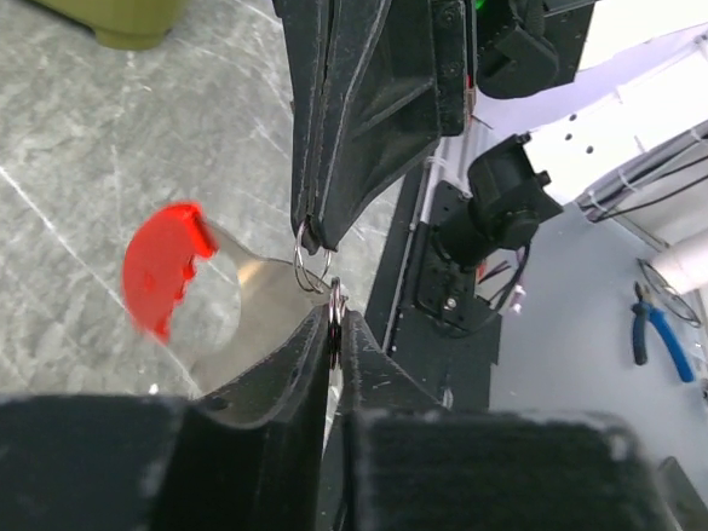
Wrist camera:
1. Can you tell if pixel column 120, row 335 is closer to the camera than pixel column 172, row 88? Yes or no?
yes
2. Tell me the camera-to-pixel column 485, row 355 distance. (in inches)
roughly 19.4in
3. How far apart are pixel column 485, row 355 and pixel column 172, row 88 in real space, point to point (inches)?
roughly 16.4in
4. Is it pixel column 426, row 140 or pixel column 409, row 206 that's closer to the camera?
pixel column 426, row 140
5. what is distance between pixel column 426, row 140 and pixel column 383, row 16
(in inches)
roughly 2.1in
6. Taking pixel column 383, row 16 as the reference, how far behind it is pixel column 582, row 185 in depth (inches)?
roughly 10.8in
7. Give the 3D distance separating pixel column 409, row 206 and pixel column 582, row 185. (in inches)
roughly 7.8in
